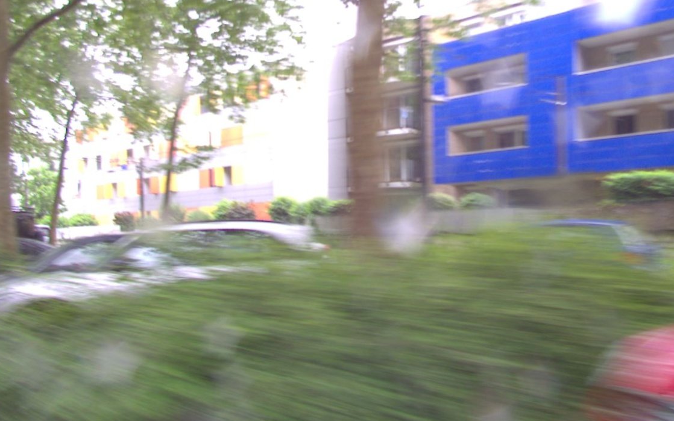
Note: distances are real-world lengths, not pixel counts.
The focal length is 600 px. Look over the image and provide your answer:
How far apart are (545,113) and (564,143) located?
64.4 inches

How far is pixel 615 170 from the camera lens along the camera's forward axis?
24.6 metres

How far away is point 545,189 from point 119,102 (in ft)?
68.6

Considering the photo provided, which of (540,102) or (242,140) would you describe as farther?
(242,140)

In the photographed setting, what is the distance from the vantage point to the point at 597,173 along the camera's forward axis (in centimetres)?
2472

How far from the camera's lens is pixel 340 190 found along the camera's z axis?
3456cm

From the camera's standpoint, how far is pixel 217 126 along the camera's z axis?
45297mm

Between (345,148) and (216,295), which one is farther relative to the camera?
(345,148)

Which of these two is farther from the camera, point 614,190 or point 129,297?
point 614,190

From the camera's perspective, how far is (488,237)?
20.2 ft

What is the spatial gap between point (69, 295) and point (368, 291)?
2.79m

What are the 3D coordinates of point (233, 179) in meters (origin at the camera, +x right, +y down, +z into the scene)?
(-7.77, -2.23, 45.64)

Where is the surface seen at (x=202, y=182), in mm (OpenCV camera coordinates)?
(-10265, -2023, 46568)

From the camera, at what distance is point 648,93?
23.2 meters

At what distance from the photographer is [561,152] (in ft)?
68.1

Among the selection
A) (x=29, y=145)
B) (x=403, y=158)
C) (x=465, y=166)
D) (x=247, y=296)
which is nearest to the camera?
(x=247, y=296)

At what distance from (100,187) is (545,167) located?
45.0m

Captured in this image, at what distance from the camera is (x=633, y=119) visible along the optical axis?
28.6 meters

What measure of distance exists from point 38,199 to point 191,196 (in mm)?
21652

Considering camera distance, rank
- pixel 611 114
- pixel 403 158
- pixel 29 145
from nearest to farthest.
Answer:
pixel 611 114 < pixel 403 158 < pixel 29 145

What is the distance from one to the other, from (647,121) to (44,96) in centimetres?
3131

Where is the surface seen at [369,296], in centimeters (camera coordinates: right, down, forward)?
(23, 59, 419)

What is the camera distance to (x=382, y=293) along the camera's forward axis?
3.97m
